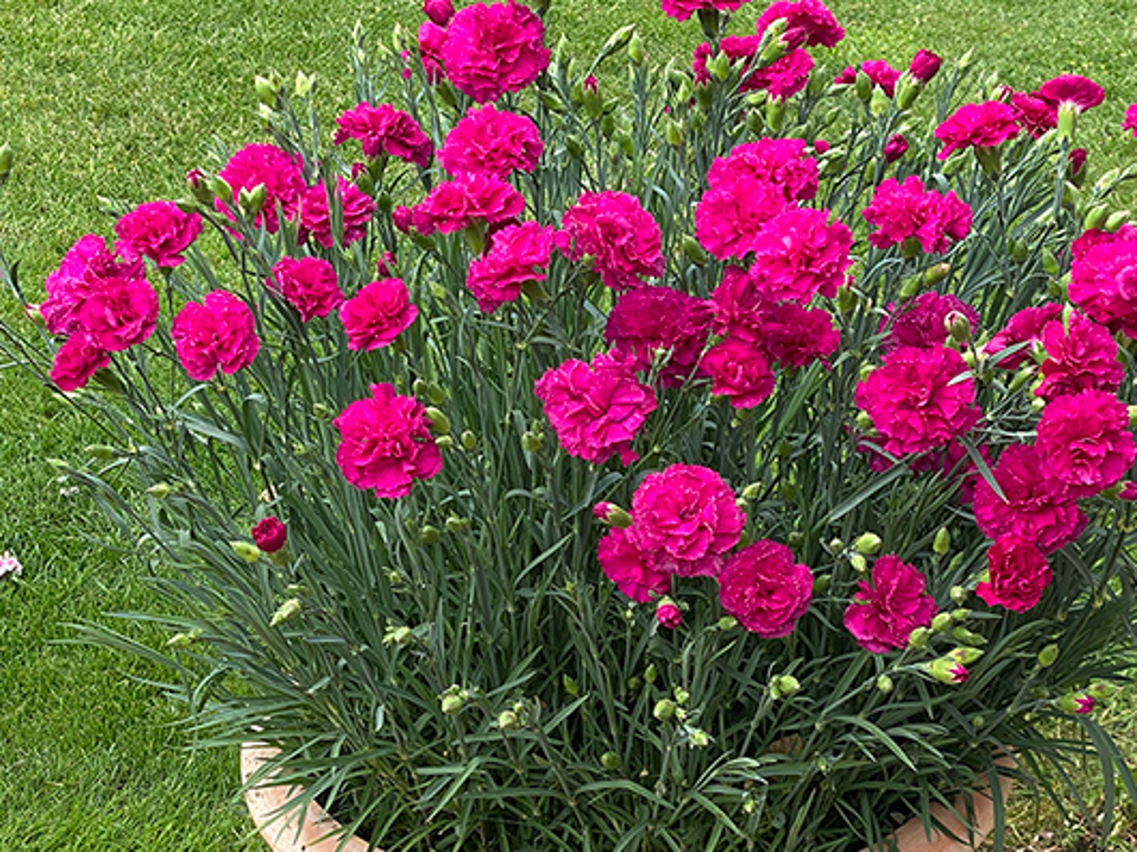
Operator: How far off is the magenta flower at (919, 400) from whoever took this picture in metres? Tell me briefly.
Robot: Estimated at 1.13 m.
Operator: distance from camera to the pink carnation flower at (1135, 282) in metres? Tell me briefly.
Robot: 1.13 m, roughly.
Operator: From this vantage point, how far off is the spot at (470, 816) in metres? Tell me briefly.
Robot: The depth is 1.32 m.
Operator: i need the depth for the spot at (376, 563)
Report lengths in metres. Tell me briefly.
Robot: It's 1.28 m away.
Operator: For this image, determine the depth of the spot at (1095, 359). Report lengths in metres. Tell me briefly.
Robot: Roughly 1.14 m from the viewpoint.
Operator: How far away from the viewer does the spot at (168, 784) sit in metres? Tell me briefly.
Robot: I'd say 1.83 m.
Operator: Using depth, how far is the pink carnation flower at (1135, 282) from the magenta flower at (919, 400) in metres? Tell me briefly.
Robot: About 0.11 m, straight-line.
